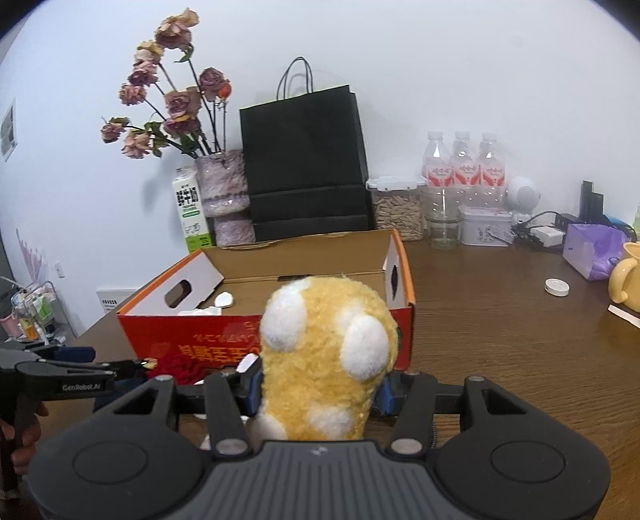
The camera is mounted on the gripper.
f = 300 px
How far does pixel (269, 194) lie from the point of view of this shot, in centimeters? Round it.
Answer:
61 cm
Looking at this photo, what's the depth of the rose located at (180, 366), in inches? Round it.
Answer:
11 in
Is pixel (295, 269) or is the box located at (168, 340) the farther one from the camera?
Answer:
pixel (295, 269)
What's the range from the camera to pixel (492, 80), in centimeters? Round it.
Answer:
46 cm
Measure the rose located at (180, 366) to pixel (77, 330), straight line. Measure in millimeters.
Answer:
1788 mm
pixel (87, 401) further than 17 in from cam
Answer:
no
